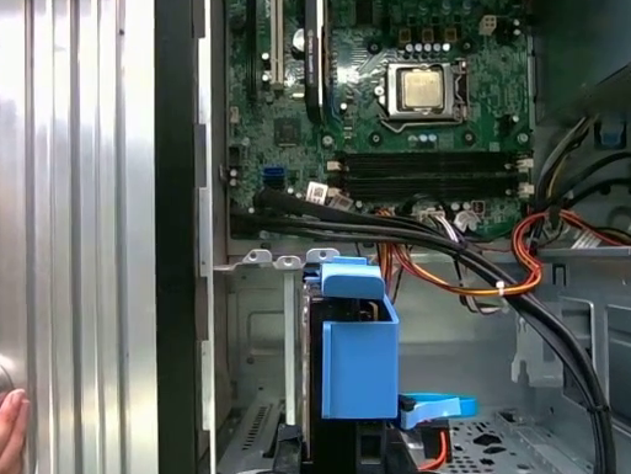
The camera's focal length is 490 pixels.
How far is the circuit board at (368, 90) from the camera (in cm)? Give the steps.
Physical span ≈ 24.1 cm
Edges: (229, 90), (528, 92)
Span in pixels = √((528 − 229)² + (92 − 90)²) = 299 px
Distance = focal length × physical span ÷ span in pixels = 490 × 24.1 ÷ 299 = 39.5 cm
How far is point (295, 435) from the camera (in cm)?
14.3
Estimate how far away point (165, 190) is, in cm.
23.6
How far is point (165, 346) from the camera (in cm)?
23.4
